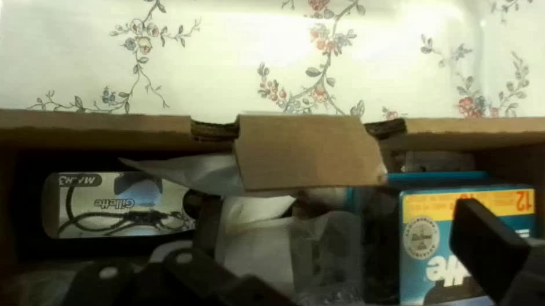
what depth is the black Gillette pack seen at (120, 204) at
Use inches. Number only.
8.8
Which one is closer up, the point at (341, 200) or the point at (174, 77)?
point at (341, 200)
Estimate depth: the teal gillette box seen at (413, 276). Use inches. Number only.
7.8
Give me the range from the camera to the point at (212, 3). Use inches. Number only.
10.6
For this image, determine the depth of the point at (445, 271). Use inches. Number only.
8.1
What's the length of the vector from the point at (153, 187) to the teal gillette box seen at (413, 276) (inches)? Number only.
5.5
